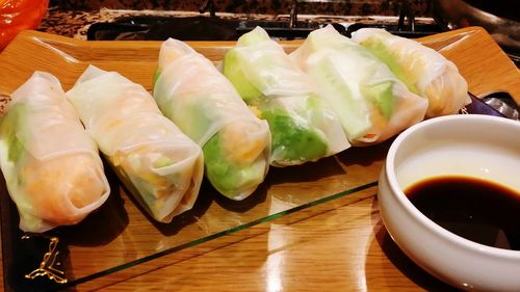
camera-to-translucent rice paper wrapper near <212, 120> distance (centimeters) = 44.5
